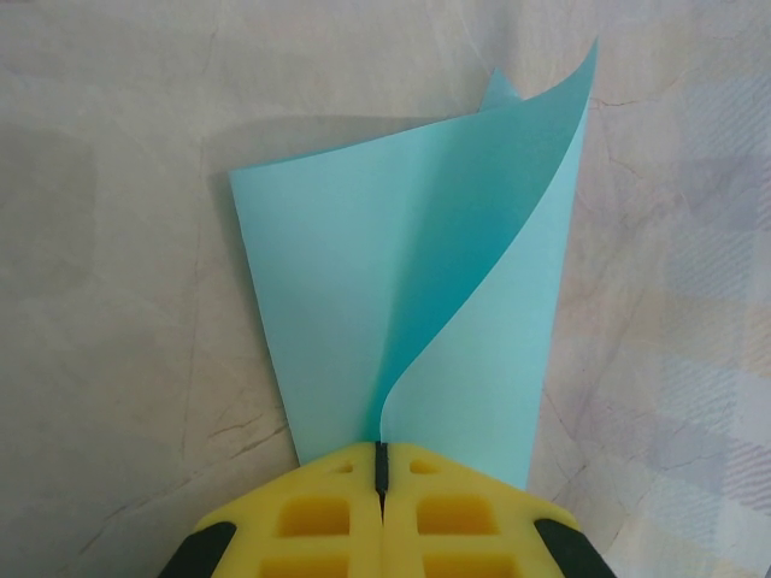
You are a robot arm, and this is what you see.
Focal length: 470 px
**Tell me if the tool tip is pointed at the turquoise-blue paper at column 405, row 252 with no more than 1.8 cm of miss. (yes/no)**
No.

**i need the depth for the turquoise-blue paper
In centimetres, please. Round it.**
9 cm, roughly.

